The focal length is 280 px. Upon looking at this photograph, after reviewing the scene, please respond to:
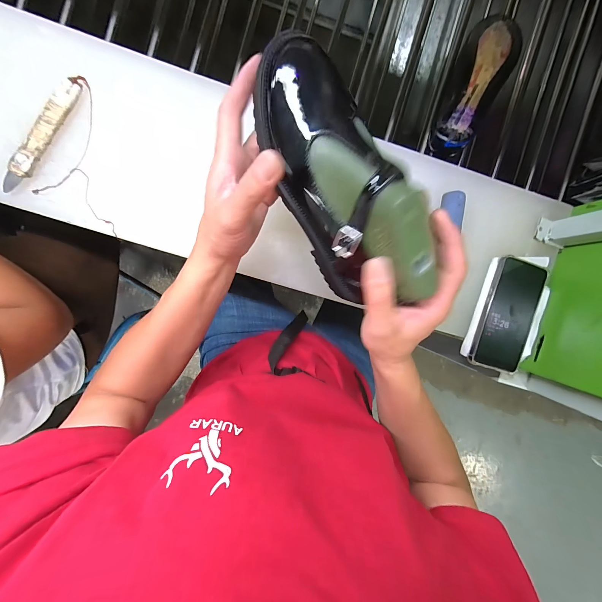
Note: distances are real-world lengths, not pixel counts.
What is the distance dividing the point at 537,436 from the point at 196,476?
1.633 metres

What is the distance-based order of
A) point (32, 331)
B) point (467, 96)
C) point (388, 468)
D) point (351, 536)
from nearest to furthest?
point (351, 536) → point (388, 468) → point (32, 331) → point (467, 96)

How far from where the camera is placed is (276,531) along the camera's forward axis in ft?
0.601

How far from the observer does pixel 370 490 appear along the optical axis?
9.05 inches

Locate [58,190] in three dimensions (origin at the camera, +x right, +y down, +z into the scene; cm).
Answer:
(-31.8, -14.5, 36.5)

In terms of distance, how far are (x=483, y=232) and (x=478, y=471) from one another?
1.273 m

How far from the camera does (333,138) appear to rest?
0.224m

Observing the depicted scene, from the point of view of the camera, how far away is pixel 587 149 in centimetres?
46.4

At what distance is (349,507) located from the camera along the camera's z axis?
21.2 cm

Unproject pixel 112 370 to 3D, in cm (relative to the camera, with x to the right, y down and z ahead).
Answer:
(-22.0, 8.2, 32.5)

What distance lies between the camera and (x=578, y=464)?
1.203 metres

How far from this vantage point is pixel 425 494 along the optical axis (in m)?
0.348

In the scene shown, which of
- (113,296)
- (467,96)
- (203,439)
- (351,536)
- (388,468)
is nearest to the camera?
(351,536)

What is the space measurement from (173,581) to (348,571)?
102 mm

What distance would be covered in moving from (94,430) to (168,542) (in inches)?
5.55

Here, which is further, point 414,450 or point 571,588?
point 571,588

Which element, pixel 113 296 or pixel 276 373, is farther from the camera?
pixel 113 296

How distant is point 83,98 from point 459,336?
2.024ft

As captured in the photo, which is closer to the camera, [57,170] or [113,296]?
[57,170]

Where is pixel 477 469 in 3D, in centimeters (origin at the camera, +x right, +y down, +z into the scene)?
(77.1, 73.3, 120.9)

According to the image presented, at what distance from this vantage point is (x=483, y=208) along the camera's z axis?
38.9 centimetres

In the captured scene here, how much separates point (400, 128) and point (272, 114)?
571 mm

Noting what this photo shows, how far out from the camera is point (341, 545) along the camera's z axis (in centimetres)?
18.5
